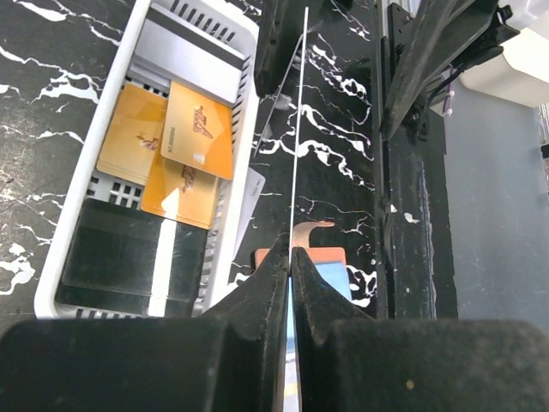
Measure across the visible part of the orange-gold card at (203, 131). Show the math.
True size ≈ 5.3 cm
Edge pixels: (165, 118), (232, 141)
Size in the image = sqrt((232 - 165)^2 + (141 - 118)^2) = 71 px
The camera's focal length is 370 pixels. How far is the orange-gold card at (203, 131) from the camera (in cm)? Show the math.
Distance from the camera = focal length * true size / size in the image = 370 * 5.3 / 71 = 27.6 cm
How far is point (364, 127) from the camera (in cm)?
45.1
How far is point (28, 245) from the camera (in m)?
0.227
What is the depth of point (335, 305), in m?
0.086
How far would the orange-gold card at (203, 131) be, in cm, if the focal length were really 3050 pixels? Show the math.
Distance from the camera = focal length * true size / size in the image = 3050 * 5.3 / 71 = 227.7 cm
